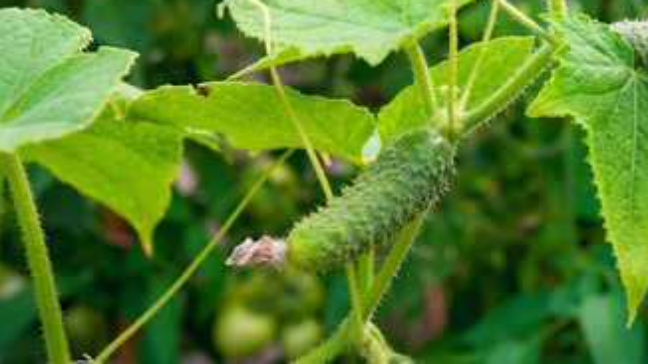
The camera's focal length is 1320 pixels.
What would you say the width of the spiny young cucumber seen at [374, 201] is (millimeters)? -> 19 millimetres
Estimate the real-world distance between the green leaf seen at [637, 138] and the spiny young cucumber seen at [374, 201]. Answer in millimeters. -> 79 millimetres
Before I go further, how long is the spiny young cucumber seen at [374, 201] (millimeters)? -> 57 millimetres
